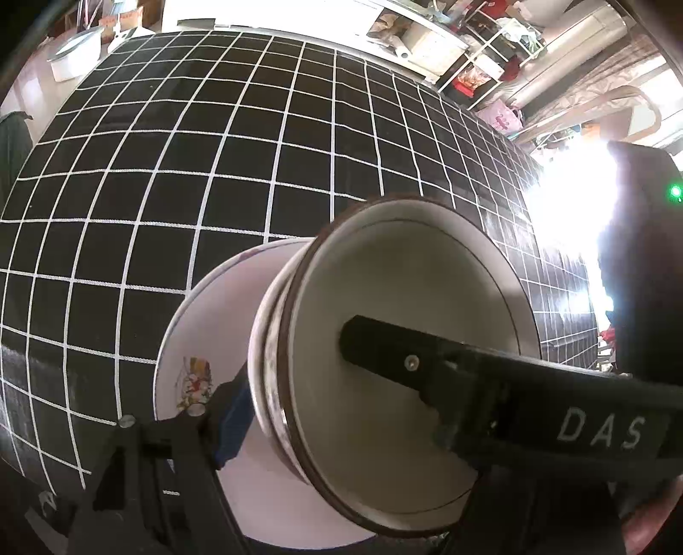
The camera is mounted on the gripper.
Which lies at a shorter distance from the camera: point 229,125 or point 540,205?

point 229,125

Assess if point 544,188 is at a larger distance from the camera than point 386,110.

yes

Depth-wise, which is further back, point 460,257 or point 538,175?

point 538,175

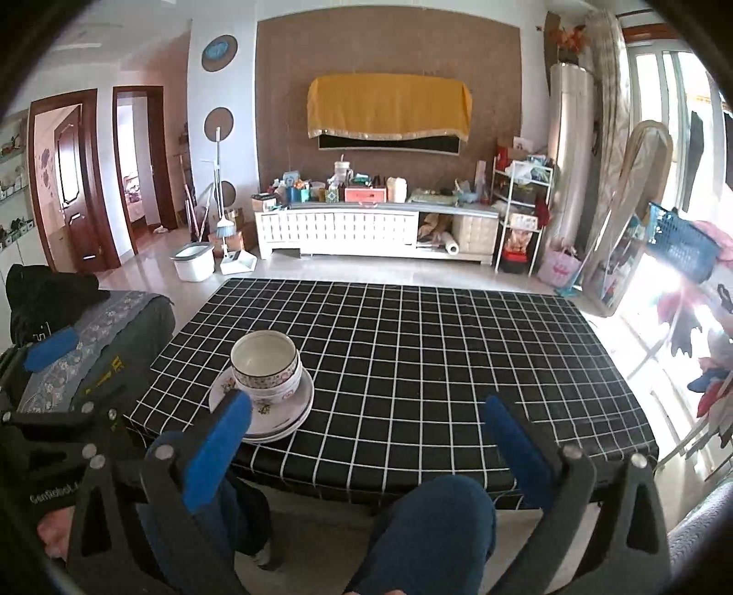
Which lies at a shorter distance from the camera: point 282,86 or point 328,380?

point 328,380

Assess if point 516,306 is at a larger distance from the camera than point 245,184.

no

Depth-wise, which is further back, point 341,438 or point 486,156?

point 486,156

